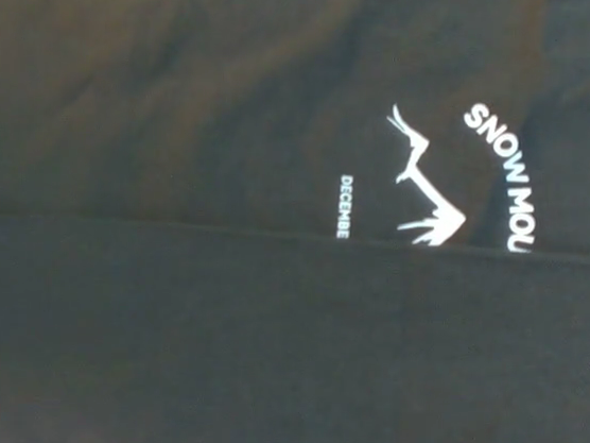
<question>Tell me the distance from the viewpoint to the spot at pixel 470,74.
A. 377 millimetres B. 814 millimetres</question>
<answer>A</answer>
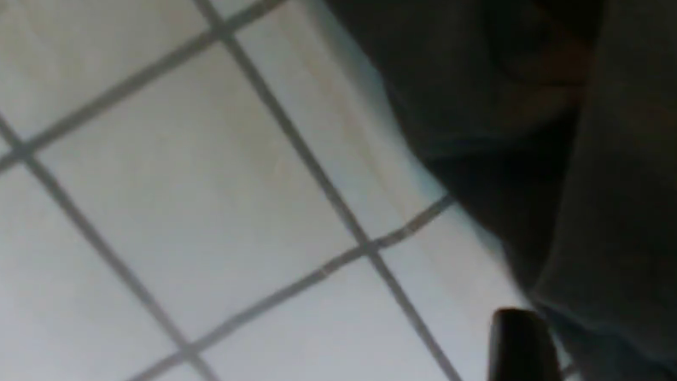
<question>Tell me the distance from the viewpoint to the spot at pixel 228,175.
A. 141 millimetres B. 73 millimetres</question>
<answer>A</answer>
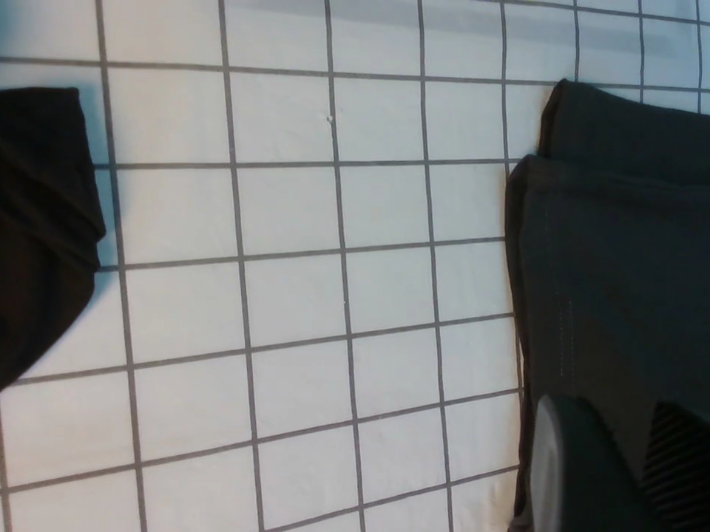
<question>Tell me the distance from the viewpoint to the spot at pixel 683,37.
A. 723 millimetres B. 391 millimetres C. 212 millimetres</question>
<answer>B</answer>
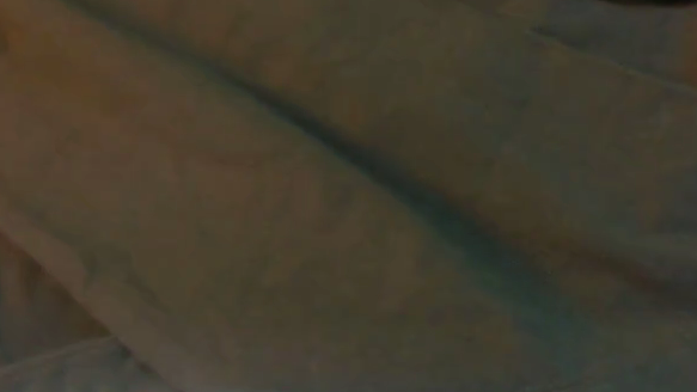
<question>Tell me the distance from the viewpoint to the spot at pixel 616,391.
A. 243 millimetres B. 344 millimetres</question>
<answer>B</answer>
